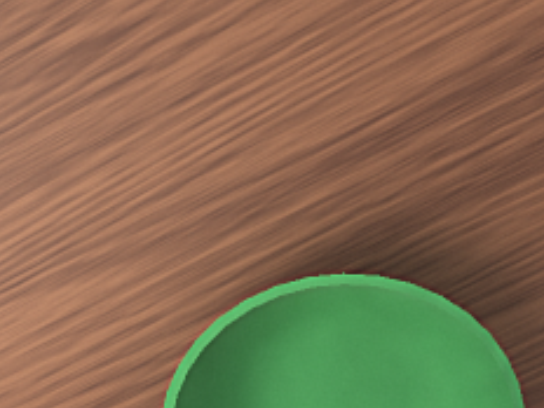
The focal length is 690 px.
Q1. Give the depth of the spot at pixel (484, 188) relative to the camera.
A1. 20.6 cm.

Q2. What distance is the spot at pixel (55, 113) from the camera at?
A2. 20.6 cm.

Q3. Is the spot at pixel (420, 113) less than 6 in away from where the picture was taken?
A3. No.

